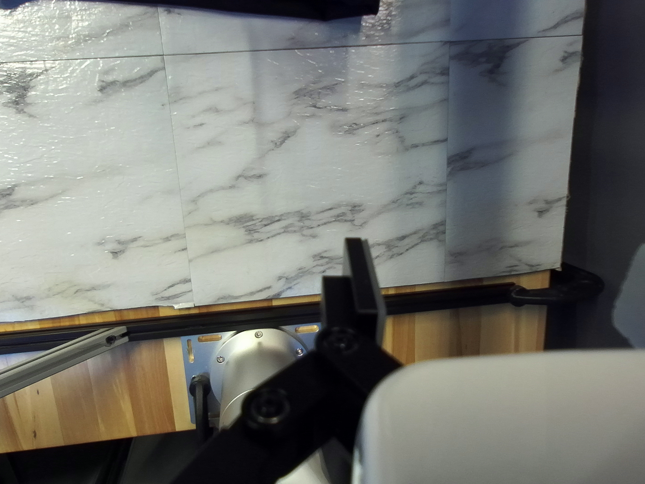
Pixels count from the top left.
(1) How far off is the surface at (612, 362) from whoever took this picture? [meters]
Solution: Roughly 0.080 meters.
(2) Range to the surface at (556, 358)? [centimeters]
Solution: Roughly 8.1 centimeters.
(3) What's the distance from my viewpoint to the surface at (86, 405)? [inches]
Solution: Roughly 22.1 inches.
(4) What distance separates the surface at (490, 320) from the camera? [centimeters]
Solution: Roughly 62.3 centimeters.
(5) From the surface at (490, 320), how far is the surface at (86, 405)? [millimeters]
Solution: Roughly 519 millimeters.
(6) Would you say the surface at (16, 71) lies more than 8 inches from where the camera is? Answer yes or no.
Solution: Yes.
